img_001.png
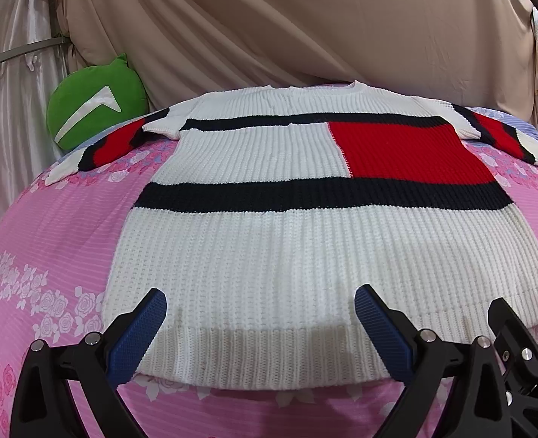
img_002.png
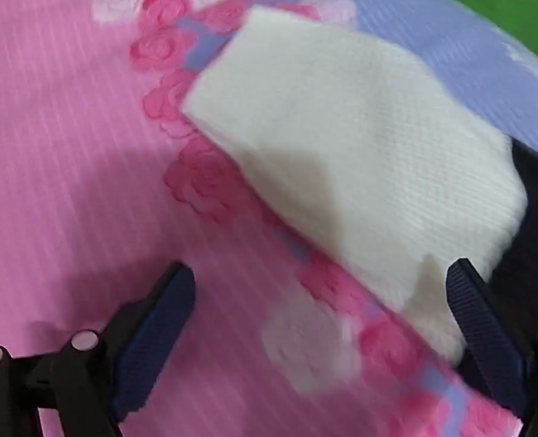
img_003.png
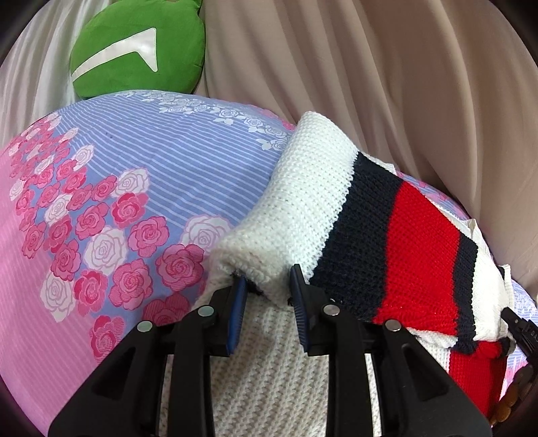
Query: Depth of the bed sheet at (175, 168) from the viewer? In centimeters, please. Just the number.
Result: 16.5
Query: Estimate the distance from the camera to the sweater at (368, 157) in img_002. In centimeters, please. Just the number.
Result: 15.5
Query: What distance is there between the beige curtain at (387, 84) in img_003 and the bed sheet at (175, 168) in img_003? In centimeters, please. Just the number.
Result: 30.7
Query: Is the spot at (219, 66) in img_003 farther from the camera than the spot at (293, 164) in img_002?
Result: yes
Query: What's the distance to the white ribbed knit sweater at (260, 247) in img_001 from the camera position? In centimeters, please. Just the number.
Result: 17.5
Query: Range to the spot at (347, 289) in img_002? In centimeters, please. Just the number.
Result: 13.6
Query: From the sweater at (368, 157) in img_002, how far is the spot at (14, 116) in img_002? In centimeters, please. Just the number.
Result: 16.1
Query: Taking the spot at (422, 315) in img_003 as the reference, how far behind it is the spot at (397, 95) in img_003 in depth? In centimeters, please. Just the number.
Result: 11.2
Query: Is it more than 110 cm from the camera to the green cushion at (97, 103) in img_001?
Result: no
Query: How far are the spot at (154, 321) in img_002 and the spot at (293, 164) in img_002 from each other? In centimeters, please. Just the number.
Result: 8.5
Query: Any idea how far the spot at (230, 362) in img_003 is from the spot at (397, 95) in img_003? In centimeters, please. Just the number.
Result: 36.4
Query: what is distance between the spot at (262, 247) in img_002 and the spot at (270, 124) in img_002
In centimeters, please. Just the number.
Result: 5.3
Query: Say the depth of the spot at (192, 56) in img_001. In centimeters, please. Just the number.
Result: 46.7
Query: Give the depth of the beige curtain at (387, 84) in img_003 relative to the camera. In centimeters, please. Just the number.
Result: 22.0
